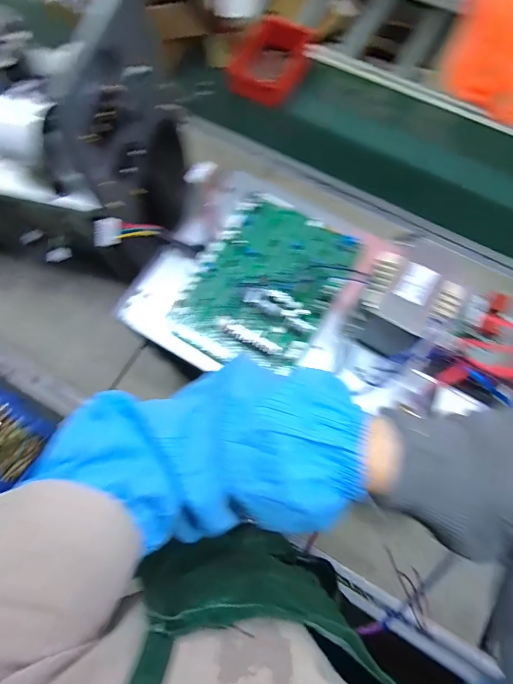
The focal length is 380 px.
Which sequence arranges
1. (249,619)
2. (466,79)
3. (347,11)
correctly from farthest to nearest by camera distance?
(347,11) → (466,79) → (249,619)

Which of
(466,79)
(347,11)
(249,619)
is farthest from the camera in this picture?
(347,11)

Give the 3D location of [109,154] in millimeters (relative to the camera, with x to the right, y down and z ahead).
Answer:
(-186, -237, 475)

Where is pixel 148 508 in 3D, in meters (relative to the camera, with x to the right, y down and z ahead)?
(-0.064, 0.098, 0.222)

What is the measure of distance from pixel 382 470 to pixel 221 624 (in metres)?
0.120

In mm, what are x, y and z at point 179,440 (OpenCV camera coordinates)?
(-48, 61, 234)

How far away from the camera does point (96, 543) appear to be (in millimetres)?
203

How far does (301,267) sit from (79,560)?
0.350 m

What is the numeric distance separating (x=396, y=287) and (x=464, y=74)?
241 mm

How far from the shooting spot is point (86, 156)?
0.447 meters

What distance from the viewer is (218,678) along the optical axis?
176 mm

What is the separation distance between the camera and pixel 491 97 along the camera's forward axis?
15.33 inches

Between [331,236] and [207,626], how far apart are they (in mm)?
393

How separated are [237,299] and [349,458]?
262mm

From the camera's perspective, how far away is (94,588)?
19.3 centimetres

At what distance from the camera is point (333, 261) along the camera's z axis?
0.441m

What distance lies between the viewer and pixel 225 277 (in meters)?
0.443

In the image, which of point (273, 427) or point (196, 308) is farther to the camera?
point (196, 308)

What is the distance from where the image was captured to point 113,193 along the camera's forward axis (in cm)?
50.3

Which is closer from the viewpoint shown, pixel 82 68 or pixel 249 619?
pixel 249 619

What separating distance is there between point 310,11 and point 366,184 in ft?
2.204

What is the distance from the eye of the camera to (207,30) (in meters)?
0.784
